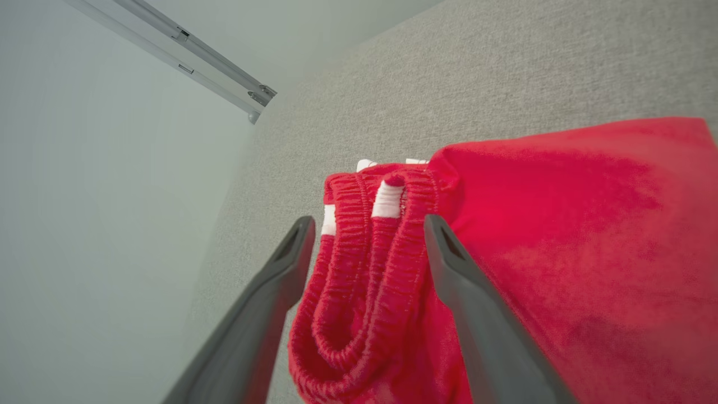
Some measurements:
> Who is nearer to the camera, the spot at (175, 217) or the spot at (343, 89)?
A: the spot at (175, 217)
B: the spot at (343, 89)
B
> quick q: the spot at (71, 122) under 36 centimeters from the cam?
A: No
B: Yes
A
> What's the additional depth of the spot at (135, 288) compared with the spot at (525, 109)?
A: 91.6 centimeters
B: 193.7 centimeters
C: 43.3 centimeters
C
